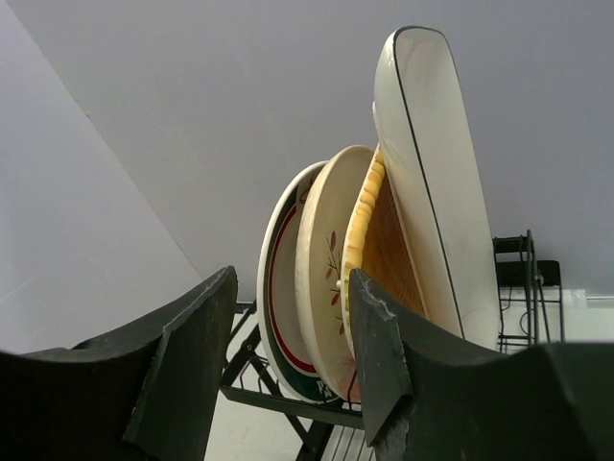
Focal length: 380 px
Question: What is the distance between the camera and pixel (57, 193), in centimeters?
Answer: 69 cm

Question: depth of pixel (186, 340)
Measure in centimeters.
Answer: 9 cm

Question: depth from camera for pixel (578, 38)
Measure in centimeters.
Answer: 40 cm

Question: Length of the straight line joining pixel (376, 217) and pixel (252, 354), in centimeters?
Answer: 23 cm

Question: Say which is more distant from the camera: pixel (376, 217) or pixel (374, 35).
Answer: Pixel (374, 35)

